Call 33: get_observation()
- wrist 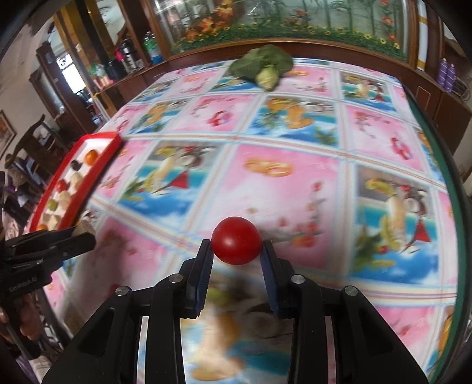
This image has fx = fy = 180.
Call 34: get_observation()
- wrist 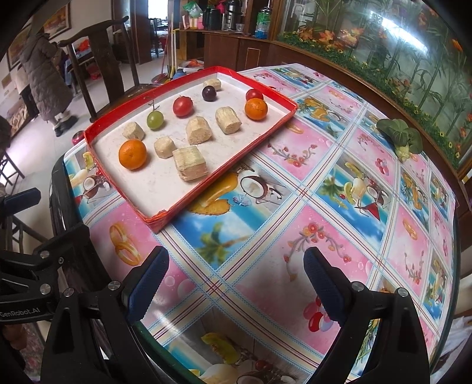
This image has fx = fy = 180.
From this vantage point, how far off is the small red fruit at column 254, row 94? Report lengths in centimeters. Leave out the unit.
26.8

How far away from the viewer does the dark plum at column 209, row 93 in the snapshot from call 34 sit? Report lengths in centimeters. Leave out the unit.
26.3

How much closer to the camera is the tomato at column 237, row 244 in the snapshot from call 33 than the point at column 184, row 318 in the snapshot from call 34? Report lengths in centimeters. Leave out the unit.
2.2

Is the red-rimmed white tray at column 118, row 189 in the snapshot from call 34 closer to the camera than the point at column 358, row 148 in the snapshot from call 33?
Yes

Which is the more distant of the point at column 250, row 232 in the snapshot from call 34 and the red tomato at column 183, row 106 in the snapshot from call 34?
red tomato at column 183, row 106 in the snapshot from call 34

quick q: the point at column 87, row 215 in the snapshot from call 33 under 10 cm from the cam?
No

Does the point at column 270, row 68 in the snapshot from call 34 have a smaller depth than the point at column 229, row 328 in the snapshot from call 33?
No

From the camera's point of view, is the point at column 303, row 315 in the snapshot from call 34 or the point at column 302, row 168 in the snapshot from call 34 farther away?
point at column 302, row 168 in the snapshot from call 34

